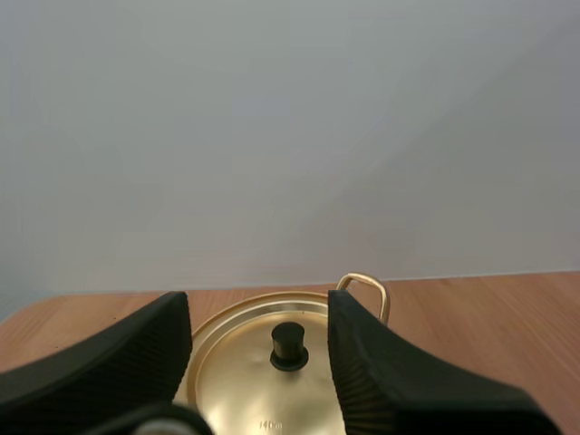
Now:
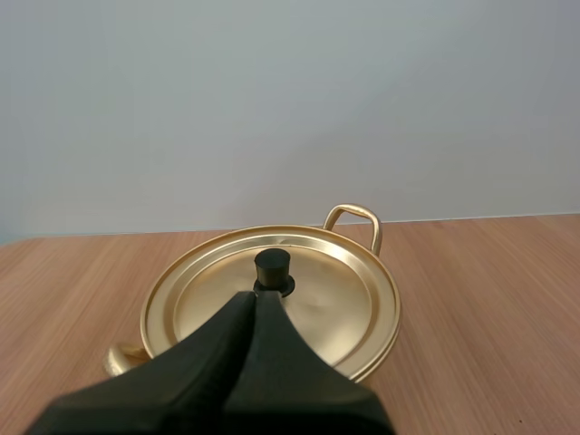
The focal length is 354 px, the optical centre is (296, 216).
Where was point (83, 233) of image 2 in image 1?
[106, 291]
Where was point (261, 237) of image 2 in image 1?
[275, 304]
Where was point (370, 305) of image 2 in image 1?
hidden
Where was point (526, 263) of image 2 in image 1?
[534, 324]
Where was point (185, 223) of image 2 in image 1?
[202, 282]
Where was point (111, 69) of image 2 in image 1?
[140, 145]
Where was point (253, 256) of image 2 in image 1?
[269, 327]
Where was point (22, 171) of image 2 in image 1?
[54, 235]
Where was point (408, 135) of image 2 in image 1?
[413, 199]
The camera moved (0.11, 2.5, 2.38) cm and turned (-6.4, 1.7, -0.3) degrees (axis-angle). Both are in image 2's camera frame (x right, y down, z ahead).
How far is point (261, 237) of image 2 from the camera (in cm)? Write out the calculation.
In image 1: (275, 304)
Lens distortion: small
With the camera's turn undone = (275, 304) rotated by (6.4, -1.7, 0.3) degrees = (265, 263)
Shift in y = 263 - 237 = 26 px
Pixels from centre = 263 - 216 = 47 px
Depth = (focal length * move down - pixels from centre * move ahead) / shift = (354 * 2.5 - 47 * 2.38) / 26 = (885 - 111.86) / 26 = 773.14 / 26 = 29.7 cm
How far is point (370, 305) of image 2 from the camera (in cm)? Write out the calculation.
In image 1: hidden, so can't triangulate
Estimated depth: about 23.1 cm
